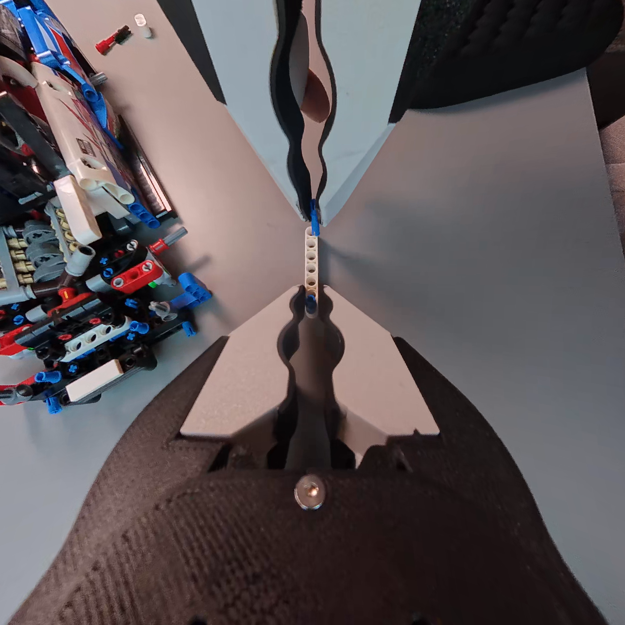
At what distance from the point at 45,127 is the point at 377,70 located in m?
0.169

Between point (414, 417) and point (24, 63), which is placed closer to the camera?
point (414, 417)

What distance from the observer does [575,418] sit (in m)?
0.132

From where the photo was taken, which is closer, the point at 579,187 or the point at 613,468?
the point at 613,468

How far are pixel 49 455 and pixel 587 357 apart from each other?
29.0 cm

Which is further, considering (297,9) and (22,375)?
(22,375)

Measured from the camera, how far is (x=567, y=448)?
0.128m

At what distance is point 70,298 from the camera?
13.5 centimetres

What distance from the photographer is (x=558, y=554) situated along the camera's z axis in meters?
0.046

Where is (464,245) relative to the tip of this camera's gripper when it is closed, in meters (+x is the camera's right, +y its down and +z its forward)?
(0.092, -0.026, 0.007)

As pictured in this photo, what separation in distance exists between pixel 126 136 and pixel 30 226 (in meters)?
0.095

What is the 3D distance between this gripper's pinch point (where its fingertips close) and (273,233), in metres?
0.047

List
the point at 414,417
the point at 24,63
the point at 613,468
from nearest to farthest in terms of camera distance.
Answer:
the point at 414,417, the point at 613,468, the point at 24,63

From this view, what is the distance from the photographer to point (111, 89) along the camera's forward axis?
0.687ft

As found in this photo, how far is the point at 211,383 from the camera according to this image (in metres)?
0.077

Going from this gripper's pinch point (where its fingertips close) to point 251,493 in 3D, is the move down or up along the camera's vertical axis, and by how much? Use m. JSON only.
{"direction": "down", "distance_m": 0.049}

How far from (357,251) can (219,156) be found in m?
0.121

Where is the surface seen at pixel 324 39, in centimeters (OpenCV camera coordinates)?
(0.3, -7.6, 7.3)

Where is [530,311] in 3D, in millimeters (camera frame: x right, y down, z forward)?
(122, -1, 147)

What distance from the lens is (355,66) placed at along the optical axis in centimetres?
7.7

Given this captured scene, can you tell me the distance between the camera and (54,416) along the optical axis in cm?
14.5

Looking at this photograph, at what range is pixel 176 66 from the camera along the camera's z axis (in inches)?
8.37

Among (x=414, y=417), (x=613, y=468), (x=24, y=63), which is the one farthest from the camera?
(x=24, y=63)

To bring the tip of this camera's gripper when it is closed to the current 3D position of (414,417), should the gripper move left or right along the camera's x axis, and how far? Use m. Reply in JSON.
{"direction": "right", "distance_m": 0.026}

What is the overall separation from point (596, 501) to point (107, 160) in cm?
30.0

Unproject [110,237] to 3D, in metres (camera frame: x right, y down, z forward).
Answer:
(-0.119, -0.044, 0.154)

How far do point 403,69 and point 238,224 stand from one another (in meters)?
0.122
